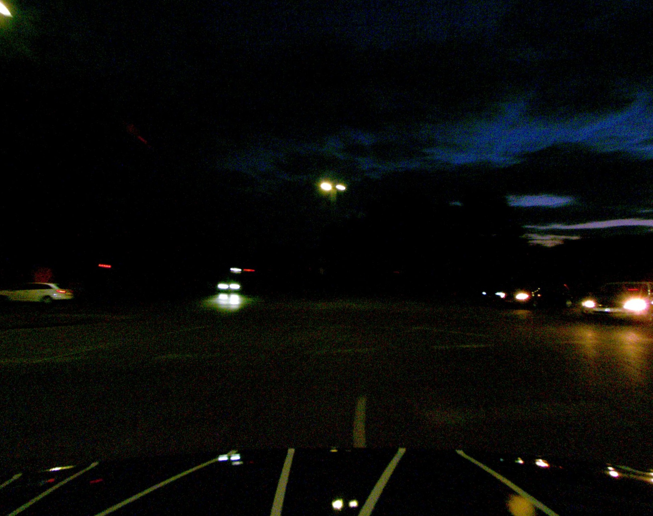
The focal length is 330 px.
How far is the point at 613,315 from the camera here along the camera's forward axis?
43.4 feet

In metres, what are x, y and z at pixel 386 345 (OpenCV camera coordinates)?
(1.46, 2.24, 8.42)

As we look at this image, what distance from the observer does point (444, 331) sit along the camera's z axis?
1088 centimetres

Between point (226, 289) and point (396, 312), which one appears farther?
point (226, 289)

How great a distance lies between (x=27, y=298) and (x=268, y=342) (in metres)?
18.9

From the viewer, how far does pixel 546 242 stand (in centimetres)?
5072

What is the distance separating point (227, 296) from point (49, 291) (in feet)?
44.8

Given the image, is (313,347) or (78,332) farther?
(78,332)

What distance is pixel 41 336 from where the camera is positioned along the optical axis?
8.82 metres

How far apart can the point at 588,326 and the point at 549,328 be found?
67.2 inches

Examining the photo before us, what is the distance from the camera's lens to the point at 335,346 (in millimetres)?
8239

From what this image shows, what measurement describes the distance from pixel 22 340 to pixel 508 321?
16538 millimetres

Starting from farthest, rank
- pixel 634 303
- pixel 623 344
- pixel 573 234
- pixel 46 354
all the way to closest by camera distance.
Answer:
pixel 573 234
pixel 634 303
pixel 623 344
pixel 46 354

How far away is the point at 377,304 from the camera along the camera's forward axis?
22.4 metres

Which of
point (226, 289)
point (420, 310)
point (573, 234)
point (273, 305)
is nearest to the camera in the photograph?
point (420, 310)

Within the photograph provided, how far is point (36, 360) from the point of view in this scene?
608 centimetres

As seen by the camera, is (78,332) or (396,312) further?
(396,312)

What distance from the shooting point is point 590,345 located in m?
8.98

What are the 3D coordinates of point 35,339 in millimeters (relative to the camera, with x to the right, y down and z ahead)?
(-8298, 2272, 8297)

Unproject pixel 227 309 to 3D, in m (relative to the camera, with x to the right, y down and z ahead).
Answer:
(-5.63, 2.87, 17.62)

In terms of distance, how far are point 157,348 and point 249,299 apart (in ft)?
63.7

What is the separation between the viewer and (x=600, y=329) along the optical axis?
1170 centimetres

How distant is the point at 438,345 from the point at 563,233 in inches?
2006
